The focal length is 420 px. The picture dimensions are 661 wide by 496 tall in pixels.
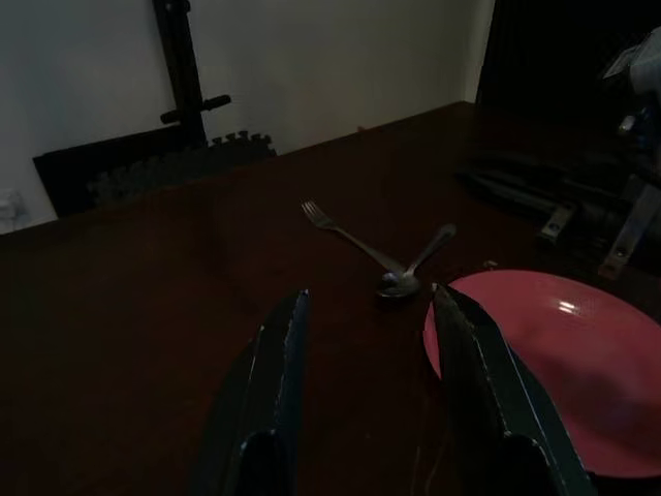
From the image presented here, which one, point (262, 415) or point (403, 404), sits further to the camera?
point (403, 404)

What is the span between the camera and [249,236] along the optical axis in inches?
18.93

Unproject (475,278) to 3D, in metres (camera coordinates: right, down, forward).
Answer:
(0.137, 0.030, 0.409)

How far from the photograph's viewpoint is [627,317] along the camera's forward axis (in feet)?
1.213

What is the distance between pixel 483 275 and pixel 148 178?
99.9 centimetres

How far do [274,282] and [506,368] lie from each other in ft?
1.133

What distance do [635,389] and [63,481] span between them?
1.300ft

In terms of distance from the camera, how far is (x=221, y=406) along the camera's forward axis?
7.1 centimetres

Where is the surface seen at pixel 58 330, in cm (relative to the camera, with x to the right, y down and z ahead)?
(-23.0, 6.8, 34.9)

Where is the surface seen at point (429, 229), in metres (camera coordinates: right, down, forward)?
(0.113, -0.021, 0.504)

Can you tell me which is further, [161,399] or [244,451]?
[161,399]

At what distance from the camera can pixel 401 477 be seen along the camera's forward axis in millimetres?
259

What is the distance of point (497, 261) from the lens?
1.486 ft

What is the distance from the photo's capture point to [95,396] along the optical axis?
11.64 inches

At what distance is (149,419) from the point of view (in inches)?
11.11

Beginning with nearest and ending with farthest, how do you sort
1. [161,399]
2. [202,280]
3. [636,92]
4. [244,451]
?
[244,451]
[636,92]
[161,399]
[202,280]

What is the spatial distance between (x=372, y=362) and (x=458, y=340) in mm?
251

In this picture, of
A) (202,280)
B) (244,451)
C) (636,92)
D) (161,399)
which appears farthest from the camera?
(202,280)

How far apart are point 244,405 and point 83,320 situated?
351 mm

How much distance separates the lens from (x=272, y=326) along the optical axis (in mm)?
89

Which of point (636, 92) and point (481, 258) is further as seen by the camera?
point (481, 258)

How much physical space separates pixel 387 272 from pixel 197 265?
0.637 ft

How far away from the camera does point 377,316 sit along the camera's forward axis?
0.374m
